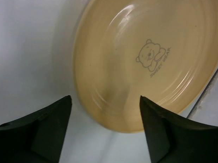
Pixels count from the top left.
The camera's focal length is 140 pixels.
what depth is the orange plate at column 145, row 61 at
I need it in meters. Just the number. 0.171
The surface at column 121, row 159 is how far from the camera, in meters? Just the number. 0.249
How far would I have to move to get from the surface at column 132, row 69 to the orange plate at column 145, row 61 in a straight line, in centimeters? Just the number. 2.0
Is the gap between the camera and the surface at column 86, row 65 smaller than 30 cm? Yes.
